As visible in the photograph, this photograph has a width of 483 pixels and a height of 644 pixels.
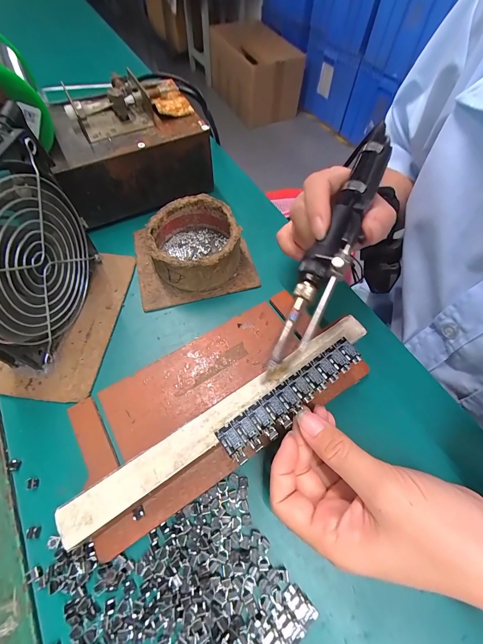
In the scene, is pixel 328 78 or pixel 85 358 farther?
pixel 328 78

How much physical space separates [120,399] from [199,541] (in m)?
0.11

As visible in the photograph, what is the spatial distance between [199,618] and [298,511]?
81 mm

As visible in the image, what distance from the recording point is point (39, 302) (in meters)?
0.20

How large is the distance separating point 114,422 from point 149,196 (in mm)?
225

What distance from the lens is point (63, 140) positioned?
25.8 centimetres

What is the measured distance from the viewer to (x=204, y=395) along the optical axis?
0.711 ft

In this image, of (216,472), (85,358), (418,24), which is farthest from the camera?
(418,24)

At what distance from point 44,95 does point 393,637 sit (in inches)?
19.96

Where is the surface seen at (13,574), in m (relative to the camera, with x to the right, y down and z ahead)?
(-0.134, 0.148, 0.169)

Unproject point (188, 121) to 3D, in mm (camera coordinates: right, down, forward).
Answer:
(-52, -196, 281)

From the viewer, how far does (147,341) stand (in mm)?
245

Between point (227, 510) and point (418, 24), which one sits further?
point (418, 24)

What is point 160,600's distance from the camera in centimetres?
16.3

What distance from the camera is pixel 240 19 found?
2.04 metres

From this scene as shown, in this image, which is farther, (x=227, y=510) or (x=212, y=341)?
(x=212, y=341)

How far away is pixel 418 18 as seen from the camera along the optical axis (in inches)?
46.87

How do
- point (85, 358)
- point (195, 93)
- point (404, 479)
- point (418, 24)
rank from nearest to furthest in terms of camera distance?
point (404, 479) < point (85, 358) < point (195, 93) < point (418, 24)

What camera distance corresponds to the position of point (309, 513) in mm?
157

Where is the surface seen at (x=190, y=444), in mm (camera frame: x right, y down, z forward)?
(-30, 73, 171)

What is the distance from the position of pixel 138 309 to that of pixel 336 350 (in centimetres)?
17.4

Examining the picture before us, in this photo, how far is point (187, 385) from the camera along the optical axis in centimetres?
22.1

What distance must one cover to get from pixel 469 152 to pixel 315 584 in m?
0.30
